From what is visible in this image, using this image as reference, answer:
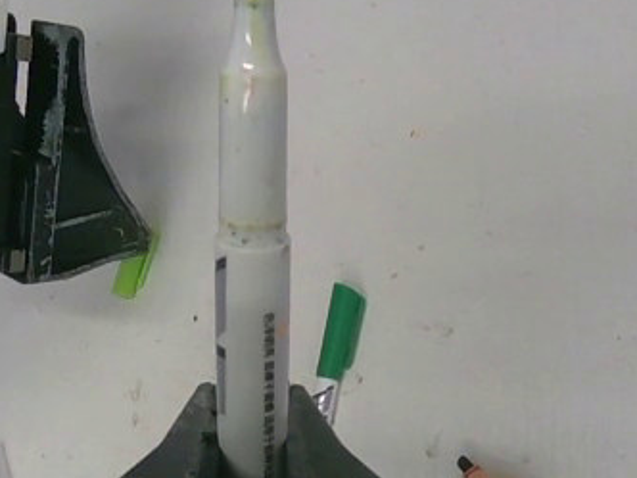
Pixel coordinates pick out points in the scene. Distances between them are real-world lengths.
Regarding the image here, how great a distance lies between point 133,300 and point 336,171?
12.1cm

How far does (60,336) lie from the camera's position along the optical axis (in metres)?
0.384

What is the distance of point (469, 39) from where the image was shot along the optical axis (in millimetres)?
357

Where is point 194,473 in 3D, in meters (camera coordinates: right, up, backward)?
(-0.016, -0.030, -0.094)

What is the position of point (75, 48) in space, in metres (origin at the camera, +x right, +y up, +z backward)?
(-0.092, 0.072, -0.285)

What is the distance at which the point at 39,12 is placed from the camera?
48.0 cm

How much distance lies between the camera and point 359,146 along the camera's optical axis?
1.176 ft

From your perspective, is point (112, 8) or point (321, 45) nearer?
point (321, 45)

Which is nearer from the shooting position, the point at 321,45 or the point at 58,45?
the point at 58,45

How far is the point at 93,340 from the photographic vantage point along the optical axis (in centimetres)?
37.5

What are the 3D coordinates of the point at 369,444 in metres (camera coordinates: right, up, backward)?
(0.021, -0.085, -0.306)

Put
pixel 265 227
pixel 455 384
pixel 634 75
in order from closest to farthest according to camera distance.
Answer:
pixel 265 227 < pixel 455 384 < pixel 634 75

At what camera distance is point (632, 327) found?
0.942 ft

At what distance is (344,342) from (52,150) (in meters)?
0.142

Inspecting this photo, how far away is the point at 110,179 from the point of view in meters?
0.329

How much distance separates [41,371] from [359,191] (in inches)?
7.54

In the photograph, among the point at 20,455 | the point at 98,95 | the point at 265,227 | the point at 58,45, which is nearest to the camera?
the point at 265,227

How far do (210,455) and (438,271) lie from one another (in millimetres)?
231

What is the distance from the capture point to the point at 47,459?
360mm

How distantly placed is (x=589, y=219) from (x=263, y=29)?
24.8 cm

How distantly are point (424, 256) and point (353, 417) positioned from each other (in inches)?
2.98

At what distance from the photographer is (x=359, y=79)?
0.371 meters

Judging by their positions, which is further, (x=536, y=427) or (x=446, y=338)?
(x=446, y=338)
